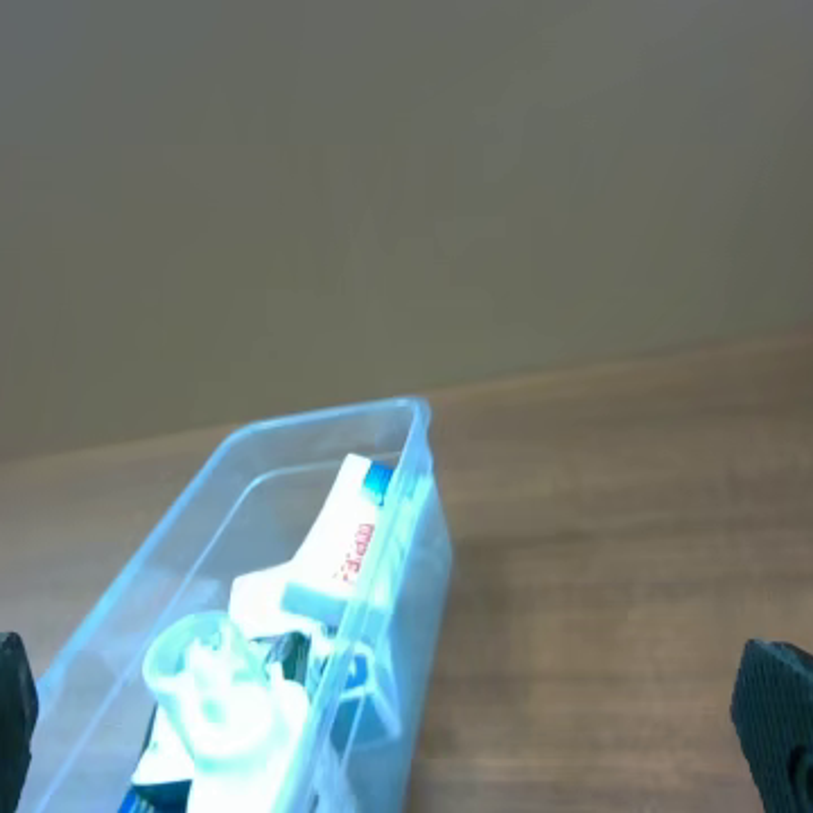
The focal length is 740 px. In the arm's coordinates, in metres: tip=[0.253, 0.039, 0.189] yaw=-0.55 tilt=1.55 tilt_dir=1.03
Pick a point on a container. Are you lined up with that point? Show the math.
Container: at (405, 536)
Spot straight below the gripper: below the image
Error right in the image ≈ -0.041 m
Error up in the image ≈ 0.227 m
Image right, in the arm's axes = (cos(yaw), sin(yaw)) = (cos(-0.55), sin(-0.55)) = (0.853, -0.523)
Image up, in the arm's axes = (-sin(yaw), cos(yaw)) = (0.523, 0.853)
Move = error right * image right + error up * image up = -0.041 * (0.853, -0.523) + 0.227 * (0.523, 0.853) = (0.084, 0.215) m
Goal = tip + move = (0.253, 0.039) + (0.084, 0.215) = (0.337, 0.254) m
Distance to move = sqrt(0.084^2 + 0.215^2) = 0.231 m
Lined up (within 0.02 m)? 0.231 >= 0.02, so no
